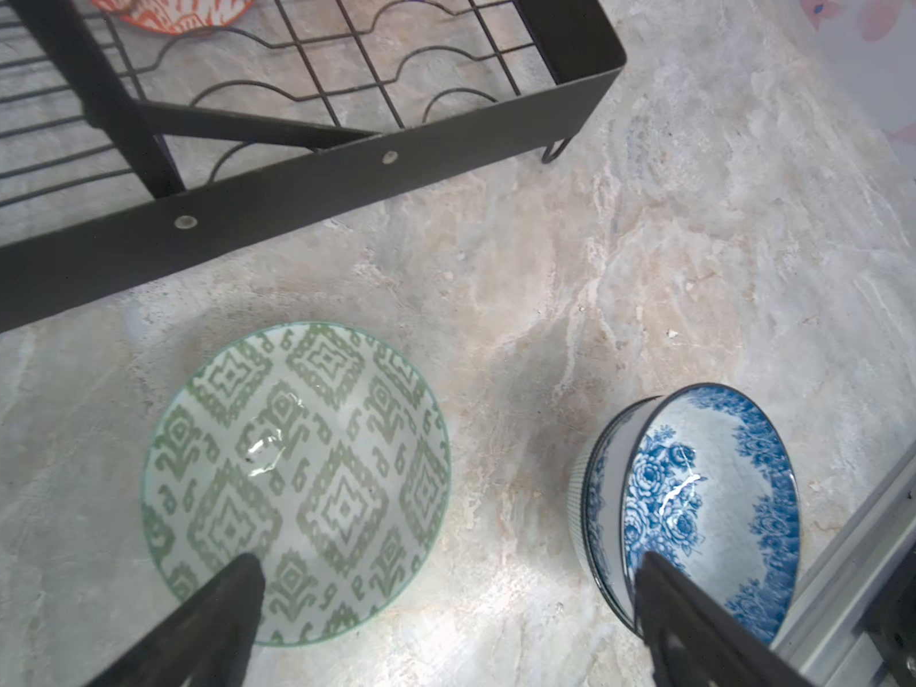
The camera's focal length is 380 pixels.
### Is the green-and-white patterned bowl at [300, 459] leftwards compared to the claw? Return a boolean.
True

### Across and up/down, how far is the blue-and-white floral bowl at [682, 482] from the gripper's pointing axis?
13.1 cm right, 7.4 cm down.

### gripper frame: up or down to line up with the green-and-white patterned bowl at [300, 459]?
Down.

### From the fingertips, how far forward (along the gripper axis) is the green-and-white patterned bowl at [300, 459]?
Approx. 9.0 cm.

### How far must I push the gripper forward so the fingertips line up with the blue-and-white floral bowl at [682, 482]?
Approx. 10.0 cm.

